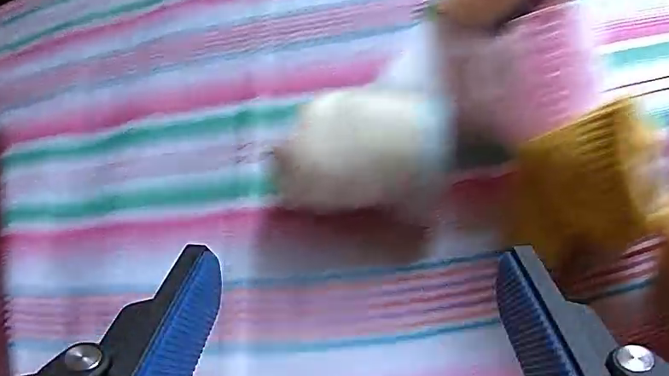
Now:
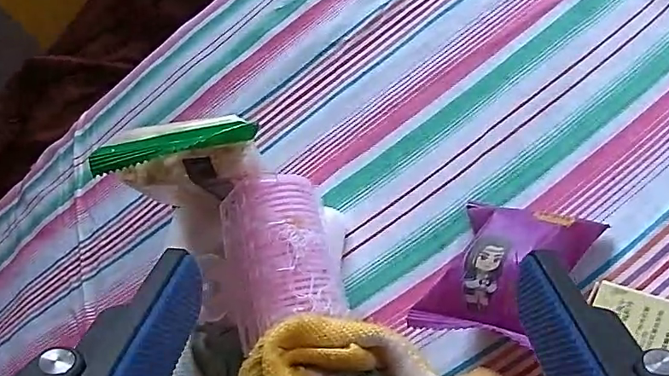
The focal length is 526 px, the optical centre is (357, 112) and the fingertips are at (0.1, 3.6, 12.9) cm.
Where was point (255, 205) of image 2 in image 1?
[568, 26]
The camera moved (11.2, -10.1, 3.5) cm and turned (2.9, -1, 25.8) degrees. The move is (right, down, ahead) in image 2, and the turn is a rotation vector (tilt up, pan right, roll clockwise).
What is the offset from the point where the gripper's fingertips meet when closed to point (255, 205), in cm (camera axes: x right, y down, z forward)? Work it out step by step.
Same point in image 1: (568, 26)
Lens distortion: large, but it mostly cancels out here
Corrected for the turn = (568, 26) rotated by (-2.9, 1, -25.8) degrees = (524, -33)
Parallax in x = 524 - 255 = 269 px
Pixels from centre = 524 - 357 = 167 px
Depth = (focal length * move right - pixels from centre * move ahead) / parallax = (526 * 11.2 - 167 * 3.5) / 269 = (5891.2 - 584.5) / 269 = 5306.7 / 269 = 19.7 cm
Right of the camera = (x - centre x) * depth / focal length = (255 - 357) * 19.7 / 526 = -3.8 cm
Down from the camera = (y - centre y) * depth / focal length = (205 - 112) * 19.7 / 526 = 3.5 cm
Offset = (right, down, depth) - fingertips = (-3.8, 3.5, 19.7) - (0.1, 3.6, 12.9) = (-3.9, -0.1, 6.8) cm
Would the fingertips close on that exact spot? no
